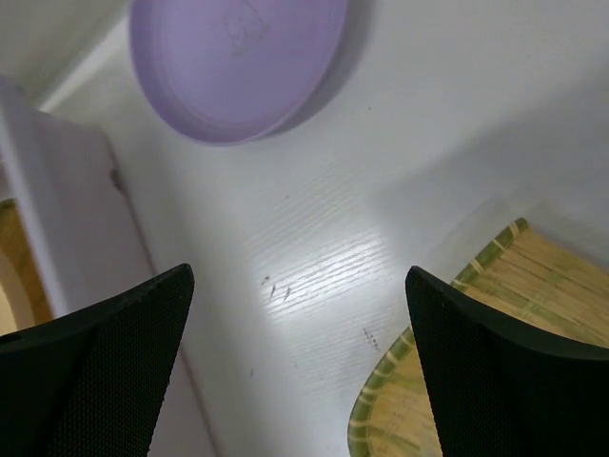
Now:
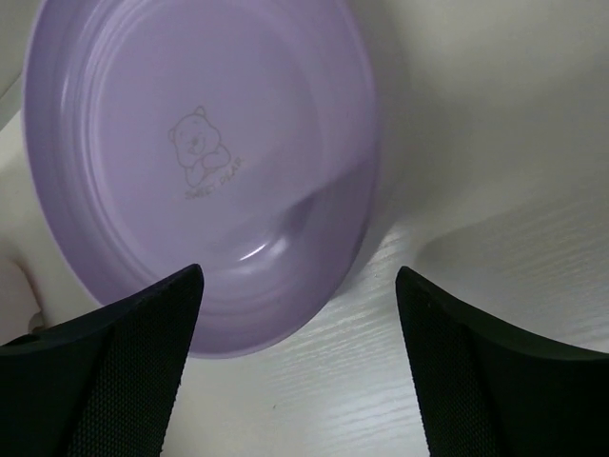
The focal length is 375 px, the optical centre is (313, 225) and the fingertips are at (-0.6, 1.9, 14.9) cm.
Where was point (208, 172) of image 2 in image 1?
[248, 38]
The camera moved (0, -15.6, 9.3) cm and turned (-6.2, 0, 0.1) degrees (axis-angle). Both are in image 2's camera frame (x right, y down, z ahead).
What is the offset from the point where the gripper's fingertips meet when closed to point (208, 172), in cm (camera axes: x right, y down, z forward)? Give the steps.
Match in image 1: (248, 38)
Lens distortion: small
With the camera's turn undone = (248, 38) rotated by (6.2, 0, -0.1) degrees = (243, -16)
Disparity in y = -16 - 172 = -188 px
Pixels from centre = -16 - 225 = -241 px
Depth = (focal length * move down - pixels from centre * move ahead) / disparity = (375 * (-15.6) - (-241) * 9.3) / (-188) = (-5850 - (-2241.3)) / (-188) = -3608.7 / (-188) = 19.2 cm
Right of the camera = (x - centre x) * depth / focal length = (208 - 313) * 19.2 / 375 = -5.4 cm
Down from the camera = (y - centre y) * depth / focal length = (172 - 225) * 19.2 / 375 = -2.7 cm
From the fingertips = (right, down, depth) - fingertips = (-5.4, -2.7, 19.2) - (-0.6, 1.9, 14.9) = (-4.8, -4.6, 4.3) cm
Would closing now pinch that exact spot? no
